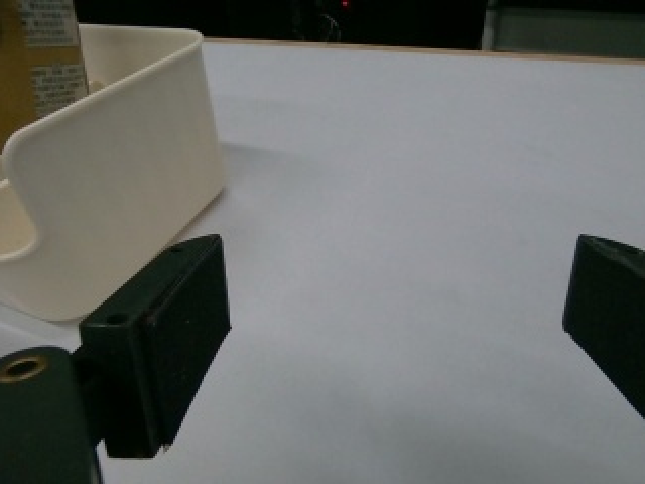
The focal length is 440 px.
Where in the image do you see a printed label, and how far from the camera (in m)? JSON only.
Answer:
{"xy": [59, 85], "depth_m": 0.239}

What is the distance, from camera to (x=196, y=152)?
24.3 cm

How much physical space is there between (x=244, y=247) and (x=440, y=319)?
11.2cm

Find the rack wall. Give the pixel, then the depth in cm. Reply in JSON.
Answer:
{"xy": [103, 190], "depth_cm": 19.6}

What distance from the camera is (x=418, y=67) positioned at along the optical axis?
405 millimetres

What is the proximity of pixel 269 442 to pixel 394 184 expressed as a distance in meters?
0.167

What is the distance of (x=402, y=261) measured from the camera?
22.0 cm

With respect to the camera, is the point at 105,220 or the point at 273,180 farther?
the point at 273,180

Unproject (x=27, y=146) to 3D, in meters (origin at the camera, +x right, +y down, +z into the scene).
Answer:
(-0.104, -0.034, 0.162)

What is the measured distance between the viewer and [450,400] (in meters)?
0.163

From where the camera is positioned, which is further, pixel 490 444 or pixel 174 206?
pixel 174 206

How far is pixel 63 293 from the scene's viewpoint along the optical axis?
0.641 ft

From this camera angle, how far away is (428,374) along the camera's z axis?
0.172 m

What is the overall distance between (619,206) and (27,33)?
0.321m

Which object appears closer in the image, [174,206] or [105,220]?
[105,220]

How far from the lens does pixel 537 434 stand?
0.489 feet

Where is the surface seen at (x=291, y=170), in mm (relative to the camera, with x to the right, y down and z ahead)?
(-20, -48, 295)

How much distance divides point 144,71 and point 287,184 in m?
0.109

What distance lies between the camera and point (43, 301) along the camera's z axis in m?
0.196
